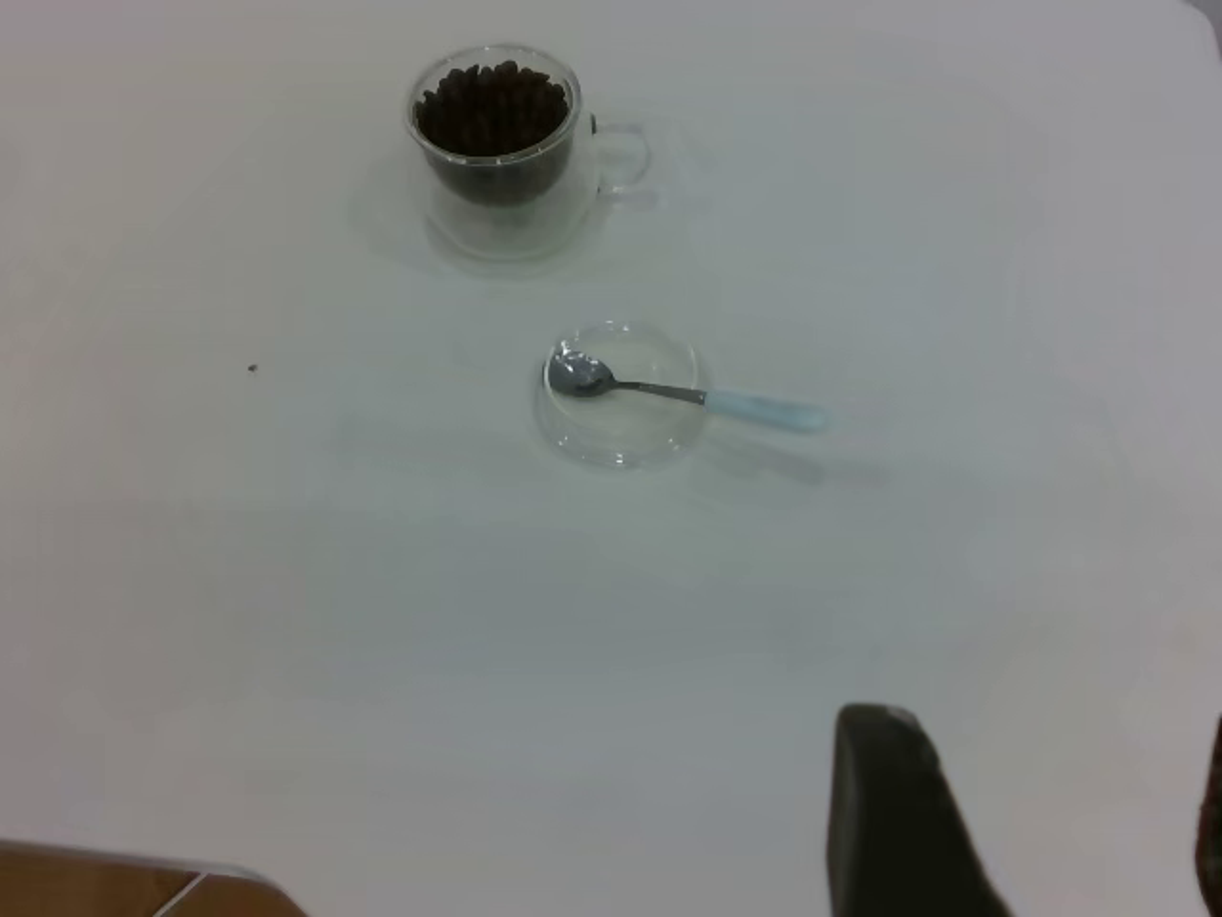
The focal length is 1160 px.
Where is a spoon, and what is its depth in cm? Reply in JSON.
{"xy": [575, 373], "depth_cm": 56.9}
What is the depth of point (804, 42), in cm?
69.8
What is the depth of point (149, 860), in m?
0.461
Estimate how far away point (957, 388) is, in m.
0.563
